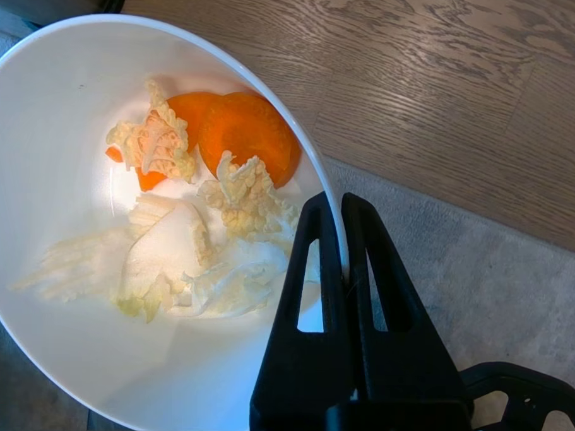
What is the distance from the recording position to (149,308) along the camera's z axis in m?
0.153

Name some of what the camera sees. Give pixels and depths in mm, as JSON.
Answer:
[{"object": "white dish", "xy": [46, 181], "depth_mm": 141}, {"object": "scraps", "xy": [190, 205], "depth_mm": 149}]

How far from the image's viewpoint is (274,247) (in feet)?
0.450

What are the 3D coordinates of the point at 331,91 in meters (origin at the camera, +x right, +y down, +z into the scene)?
(0.077, -0.216, 0.703)

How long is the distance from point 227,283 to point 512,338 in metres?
0.744

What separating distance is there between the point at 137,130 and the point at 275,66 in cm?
61.6

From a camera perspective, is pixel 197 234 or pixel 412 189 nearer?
pixel 197 234

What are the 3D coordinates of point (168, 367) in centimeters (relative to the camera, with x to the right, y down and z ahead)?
(-4.3, 5.5, 14.7)

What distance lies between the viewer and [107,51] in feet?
0.375

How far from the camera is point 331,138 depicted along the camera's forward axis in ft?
2.345

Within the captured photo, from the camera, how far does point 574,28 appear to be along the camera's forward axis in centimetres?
62.9

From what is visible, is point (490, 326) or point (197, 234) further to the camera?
point (490, 326)

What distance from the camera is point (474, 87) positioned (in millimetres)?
666

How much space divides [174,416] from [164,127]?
0.312ft

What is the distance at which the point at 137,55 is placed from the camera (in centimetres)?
11.8

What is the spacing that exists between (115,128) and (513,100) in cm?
69.3

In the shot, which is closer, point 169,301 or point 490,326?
point 169,301

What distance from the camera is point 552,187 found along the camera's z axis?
667 millimetres
